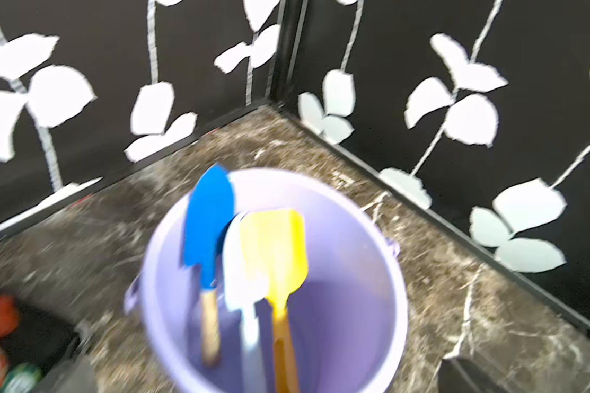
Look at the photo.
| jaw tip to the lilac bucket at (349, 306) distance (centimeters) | 28 |
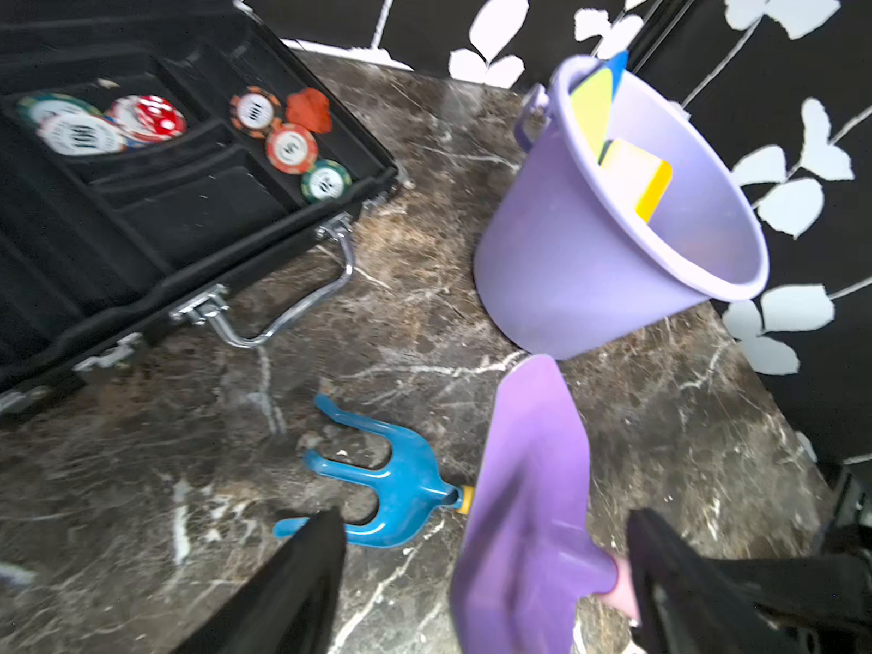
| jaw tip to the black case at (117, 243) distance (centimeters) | 27 |
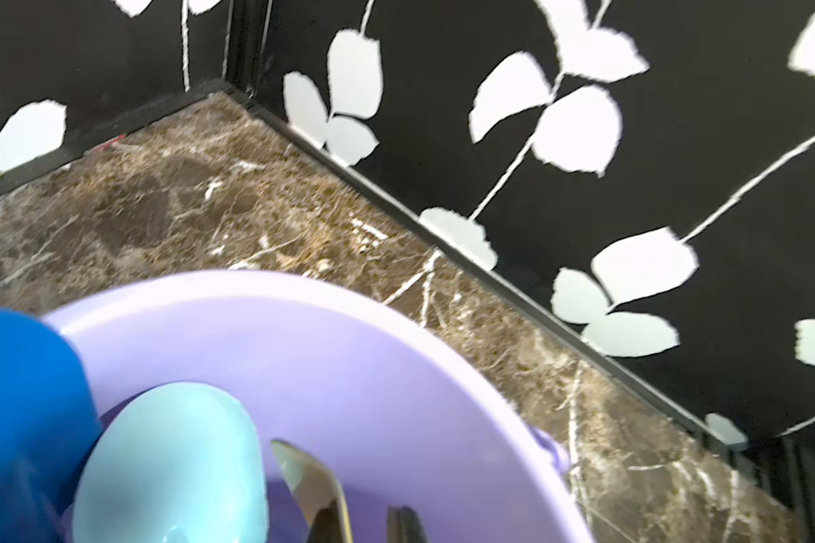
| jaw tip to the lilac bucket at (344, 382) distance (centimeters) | 9 |
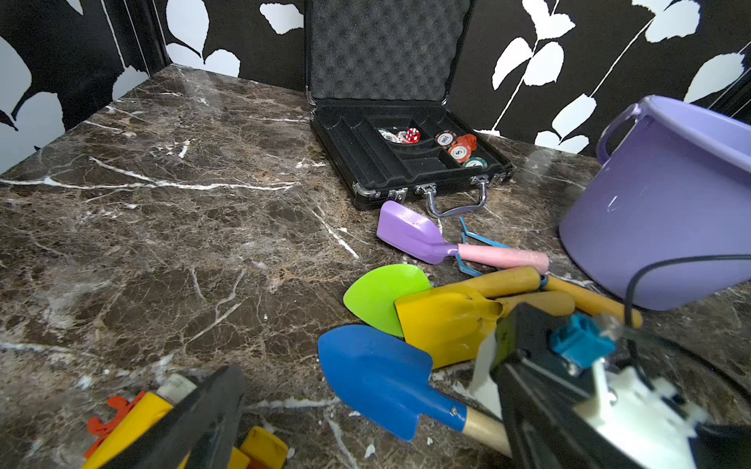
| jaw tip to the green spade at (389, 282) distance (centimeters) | 17 |
